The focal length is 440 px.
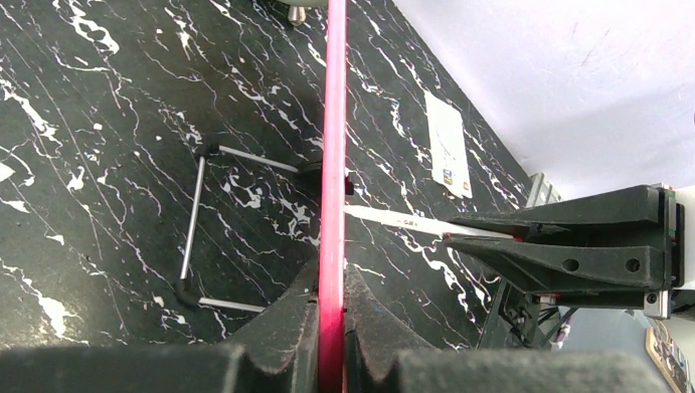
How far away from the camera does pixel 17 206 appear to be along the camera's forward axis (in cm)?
29.2

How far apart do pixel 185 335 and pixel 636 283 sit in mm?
304

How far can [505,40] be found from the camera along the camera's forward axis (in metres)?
0.766

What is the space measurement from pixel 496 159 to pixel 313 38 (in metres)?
0.392

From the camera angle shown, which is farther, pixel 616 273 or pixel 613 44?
pixel 613 44

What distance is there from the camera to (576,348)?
68.3 centimetres

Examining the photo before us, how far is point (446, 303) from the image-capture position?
534mm

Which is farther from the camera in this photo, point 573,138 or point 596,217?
point 573,138

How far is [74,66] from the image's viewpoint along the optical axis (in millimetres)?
362

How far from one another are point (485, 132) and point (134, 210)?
0.635 m

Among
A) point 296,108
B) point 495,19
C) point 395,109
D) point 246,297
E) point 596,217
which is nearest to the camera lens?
point 596,217

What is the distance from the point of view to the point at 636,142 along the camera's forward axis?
2.477 ft

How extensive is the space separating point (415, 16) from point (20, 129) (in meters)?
0.665

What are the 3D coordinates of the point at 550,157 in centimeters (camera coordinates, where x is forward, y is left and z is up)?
(83.5, -38.5, 7.4)

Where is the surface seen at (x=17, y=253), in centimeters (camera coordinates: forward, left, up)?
(28.0, 22.1, -3.8)

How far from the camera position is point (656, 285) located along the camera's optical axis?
23.9 centimetres

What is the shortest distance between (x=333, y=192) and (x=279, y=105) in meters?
0.399

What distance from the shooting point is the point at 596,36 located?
0.702 meters

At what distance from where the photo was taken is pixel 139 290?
0.318 metres

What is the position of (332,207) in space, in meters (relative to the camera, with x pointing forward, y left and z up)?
(0.116, 0.004, -0.003)

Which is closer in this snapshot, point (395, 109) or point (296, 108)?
point (296, 108)

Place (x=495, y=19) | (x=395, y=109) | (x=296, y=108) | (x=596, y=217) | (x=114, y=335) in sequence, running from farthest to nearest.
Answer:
(x=495, y=19), (x=395, y=109), (x=296, y=108), (x=114, y=335), (x=596, y=217)

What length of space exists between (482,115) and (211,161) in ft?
1.936
